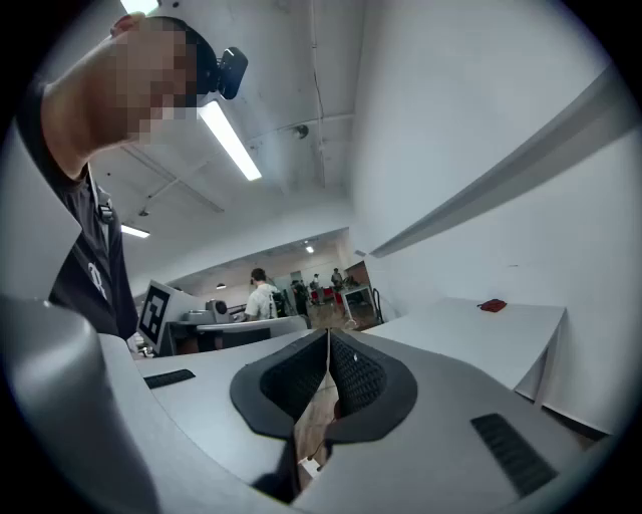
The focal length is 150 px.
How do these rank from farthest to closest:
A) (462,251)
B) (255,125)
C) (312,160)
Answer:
(312,160) > (255,125) > (462,251)

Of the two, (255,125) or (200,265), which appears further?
(200,265)

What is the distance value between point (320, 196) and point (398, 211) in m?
1.756

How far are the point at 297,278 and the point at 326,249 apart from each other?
1.493 meters

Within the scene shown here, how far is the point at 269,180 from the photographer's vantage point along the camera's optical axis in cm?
226.6

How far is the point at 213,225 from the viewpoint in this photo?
2592 millimetres

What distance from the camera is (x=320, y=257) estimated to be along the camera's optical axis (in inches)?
213.85

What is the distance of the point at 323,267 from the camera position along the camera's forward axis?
5.399 metres

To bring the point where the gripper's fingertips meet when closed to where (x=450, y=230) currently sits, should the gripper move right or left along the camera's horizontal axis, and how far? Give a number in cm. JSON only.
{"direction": "right", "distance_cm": 85.5}

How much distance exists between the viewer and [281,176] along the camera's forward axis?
2.228 meters

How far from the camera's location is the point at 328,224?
8.534ft

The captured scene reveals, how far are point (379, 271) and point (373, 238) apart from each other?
2.399 ft

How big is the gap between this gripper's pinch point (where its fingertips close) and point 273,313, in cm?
141.1

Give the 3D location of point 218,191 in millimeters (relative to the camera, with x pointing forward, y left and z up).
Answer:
(2117, 1750, 1052)

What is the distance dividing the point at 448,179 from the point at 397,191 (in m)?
0.534

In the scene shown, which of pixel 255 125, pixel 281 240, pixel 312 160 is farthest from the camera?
pixel 281 240

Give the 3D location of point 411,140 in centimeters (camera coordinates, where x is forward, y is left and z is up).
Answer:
(72.5, -54.4, 70.7)

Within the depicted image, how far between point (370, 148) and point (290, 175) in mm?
1447

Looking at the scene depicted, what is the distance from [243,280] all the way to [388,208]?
4968mm

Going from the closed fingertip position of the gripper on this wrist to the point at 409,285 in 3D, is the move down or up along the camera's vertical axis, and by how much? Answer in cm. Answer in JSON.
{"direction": "down", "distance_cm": 30.5}

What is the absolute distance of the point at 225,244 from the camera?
2.547 m

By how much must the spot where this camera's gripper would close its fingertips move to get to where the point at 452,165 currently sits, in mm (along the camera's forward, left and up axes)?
(437, -642, 492)

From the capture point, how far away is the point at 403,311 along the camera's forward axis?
1.882 meters

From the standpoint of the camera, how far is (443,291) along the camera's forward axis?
3.388 feet

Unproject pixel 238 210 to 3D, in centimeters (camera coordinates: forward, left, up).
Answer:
(262.1, 163.2, 84.7)

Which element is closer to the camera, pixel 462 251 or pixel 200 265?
pixel 462 251

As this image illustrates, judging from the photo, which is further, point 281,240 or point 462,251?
point 281,240
